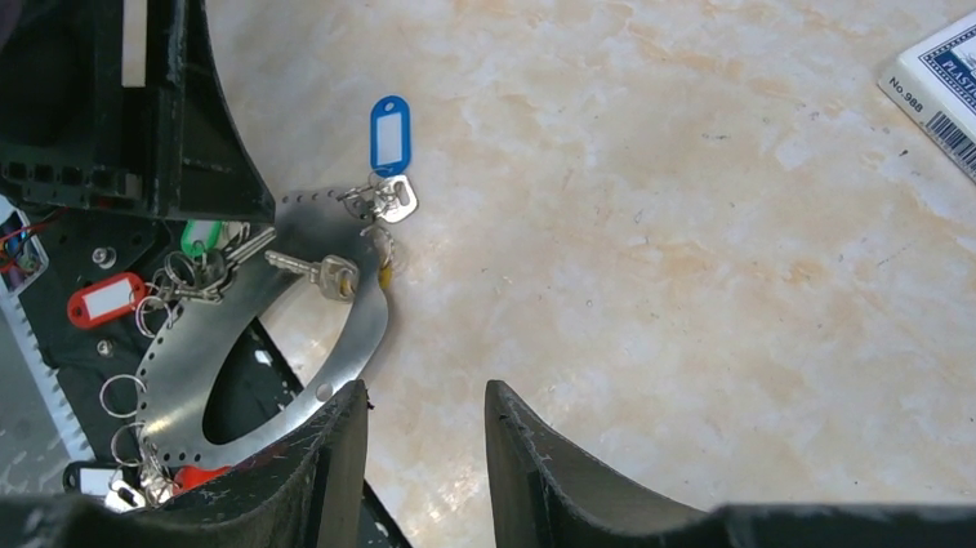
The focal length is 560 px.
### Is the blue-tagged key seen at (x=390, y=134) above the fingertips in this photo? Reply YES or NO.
YES

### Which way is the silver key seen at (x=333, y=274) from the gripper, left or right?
left

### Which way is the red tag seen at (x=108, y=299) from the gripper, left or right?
left

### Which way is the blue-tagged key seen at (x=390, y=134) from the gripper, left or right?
left

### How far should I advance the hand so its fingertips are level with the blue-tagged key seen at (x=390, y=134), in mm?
~190 mm

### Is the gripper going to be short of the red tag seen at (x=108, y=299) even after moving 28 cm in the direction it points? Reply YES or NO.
NO

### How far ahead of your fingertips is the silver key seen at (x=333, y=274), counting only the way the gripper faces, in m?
~0.120 m

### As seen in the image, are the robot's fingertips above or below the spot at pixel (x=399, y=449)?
above

